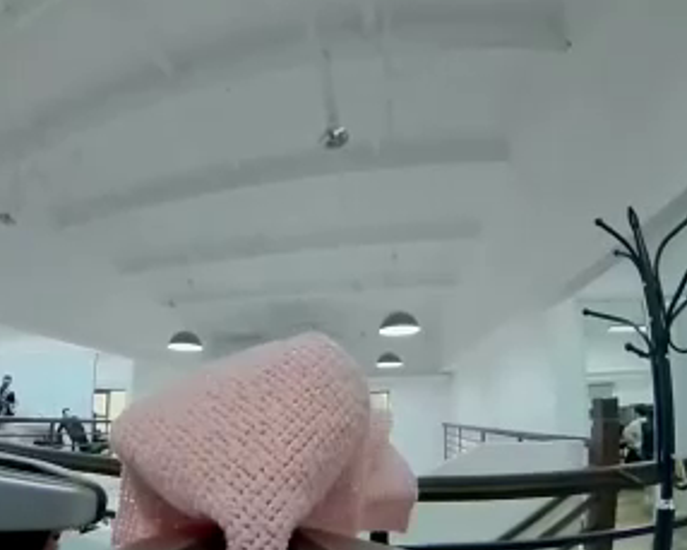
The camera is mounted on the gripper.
Of the spot at pixel (6,150) and the spot at pixel (539,387), the one in front from the camera's view is the spot at pixel (6,150).
Measured from the camera, the spot at pixel (174,344) is 4.70 meters away.
Looking through the camera, the spot at pixel (512,94) is about 2.97 meters away.
As the crow flies, the spot at pixel (344,73) to the spot at pixel (409,111) is 0.69 meters.
From the viewpoint of this photo, the spot at pixel (193,133) is 3.09 meters away.
The image puts the spot at pixel (344,73) at a depth of 2.74 meters.
The z-distance from the camera to the spot at pixel (409,111) is 3.15 meters.
